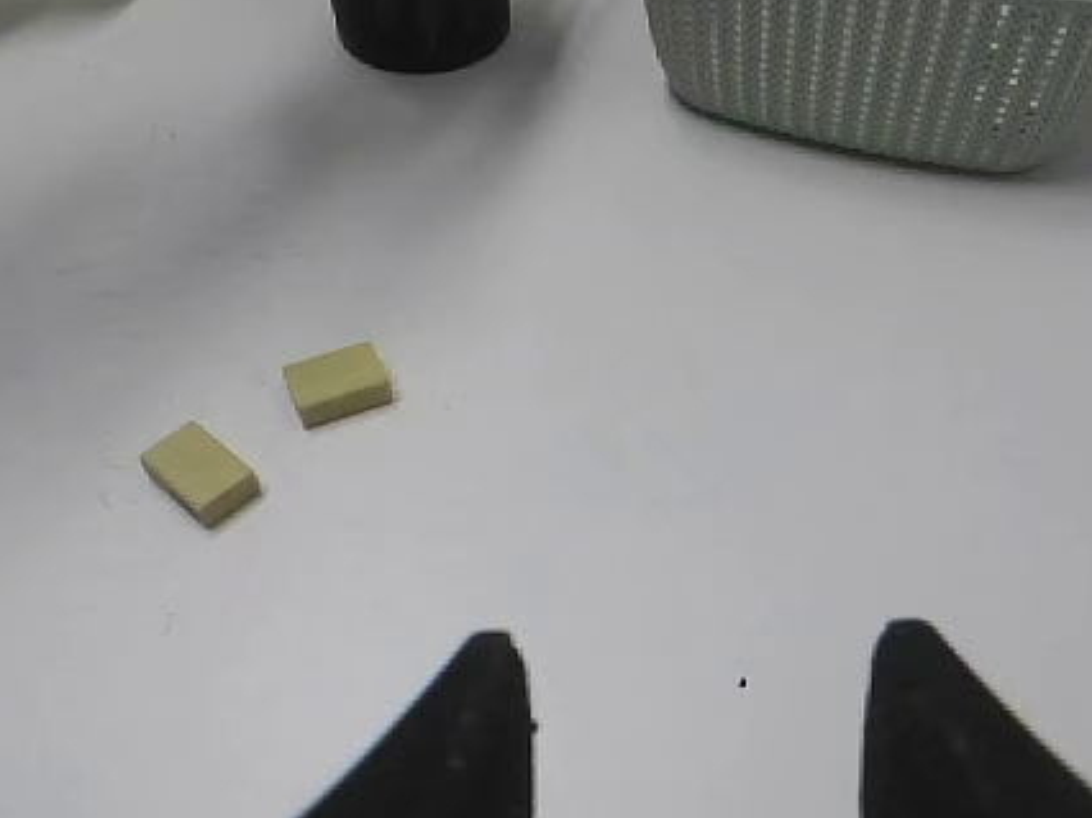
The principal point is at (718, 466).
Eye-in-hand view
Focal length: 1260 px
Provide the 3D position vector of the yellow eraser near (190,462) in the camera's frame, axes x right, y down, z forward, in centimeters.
[-16.3, -0.1, 39.0]
